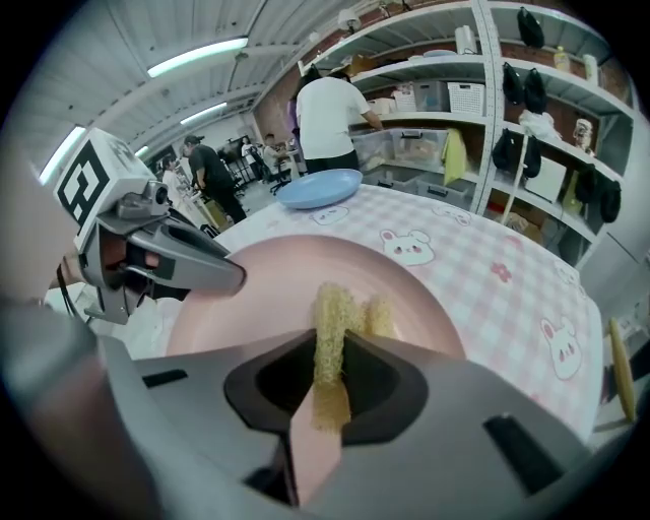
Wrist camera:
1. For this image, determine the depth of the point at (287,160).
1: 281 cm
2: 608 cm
1: 281 cm
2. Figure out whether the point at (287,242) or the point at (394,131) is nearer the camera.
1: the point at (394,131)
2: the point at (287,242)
2: the point at (287,242)
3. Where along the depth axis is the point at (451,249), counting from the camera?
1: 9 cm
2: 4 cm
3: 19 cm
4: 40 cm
3: 19 cm
